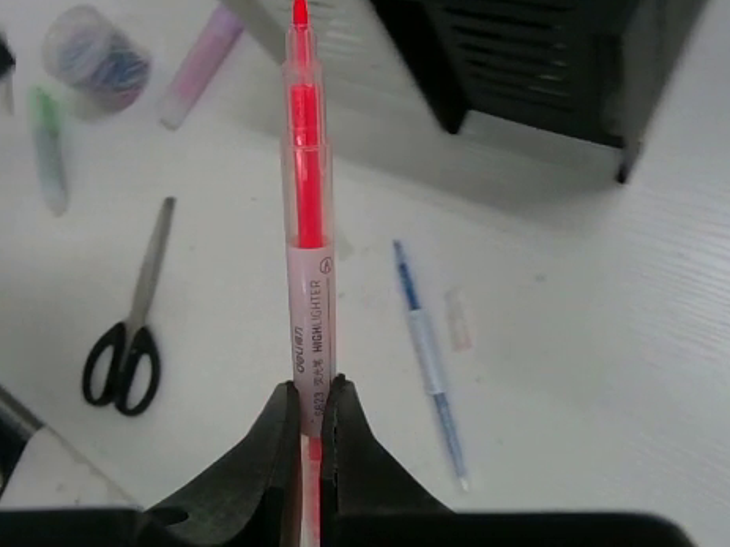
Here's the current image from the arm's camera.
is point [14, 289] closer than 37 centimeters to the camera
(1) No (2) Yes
1

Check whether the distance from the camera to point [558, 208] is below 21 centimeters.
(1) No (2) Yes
1

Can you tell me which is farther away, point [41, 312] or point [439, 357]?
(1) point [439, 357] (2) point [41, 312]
2

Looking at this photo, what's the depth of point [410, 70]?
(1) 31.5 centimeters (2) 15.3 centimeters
1

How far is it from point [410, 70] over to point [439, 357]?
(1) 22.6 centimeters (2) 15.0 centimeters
2

